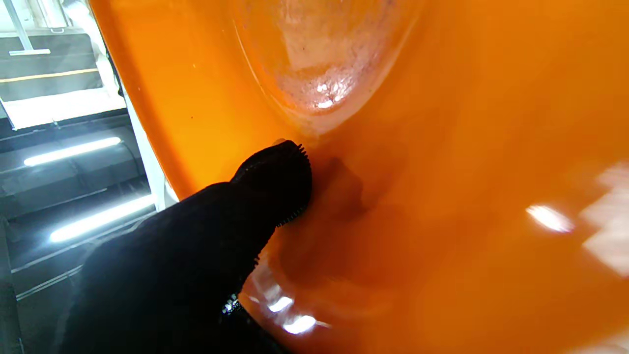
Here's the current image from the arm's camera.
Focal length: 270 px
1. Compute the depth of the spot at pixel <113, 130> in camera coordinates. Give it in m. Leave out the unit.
2.993
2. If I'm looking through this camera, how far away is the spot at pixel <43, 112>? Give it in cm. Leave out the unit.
242.5
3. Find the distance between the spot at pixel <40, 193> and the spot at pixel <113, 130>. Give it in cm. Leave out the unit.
92.0
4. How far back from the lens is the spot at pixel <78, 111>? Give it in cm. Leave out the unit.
262.5
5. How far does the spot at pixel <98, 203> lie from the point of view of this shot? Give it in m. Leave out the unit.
2.811
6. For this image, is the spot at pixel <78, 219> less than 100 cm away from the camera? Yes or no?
no
